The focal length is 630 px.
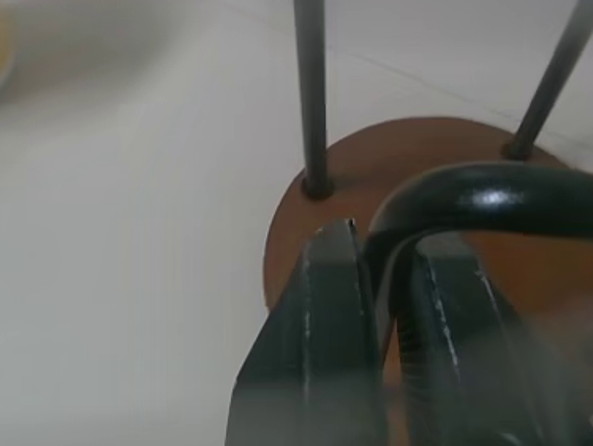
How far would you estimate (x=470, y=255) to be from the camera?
0.256 feet

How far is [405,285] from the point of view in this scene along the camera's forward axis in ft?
0.261

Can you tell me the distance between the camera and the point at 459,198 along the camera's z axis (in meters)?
0.061

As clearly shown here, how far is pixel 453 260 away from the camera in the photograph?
77 mm

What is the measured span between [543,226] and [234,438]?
0.122 ft

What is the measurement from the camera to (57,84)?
0.830 ft

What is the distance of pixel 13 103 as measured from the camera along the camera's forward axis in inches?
9.85

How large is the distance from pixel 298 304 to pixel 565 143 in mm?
172

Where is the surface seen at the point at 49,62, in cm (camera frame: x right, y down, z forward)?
(-10.2, -6.7, 25.8)

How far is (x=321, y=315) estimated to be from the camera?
69 mm

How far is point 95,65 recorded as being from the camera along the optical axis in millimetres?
256

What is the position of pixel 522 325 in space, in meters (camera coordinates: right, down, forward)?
(0.026, 0.012, 0.073)

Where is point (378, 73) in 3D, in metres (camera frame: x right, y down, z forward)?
(0.032, -0.058, 0.240)

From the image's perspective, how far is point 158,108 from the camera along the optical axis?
0.243 m
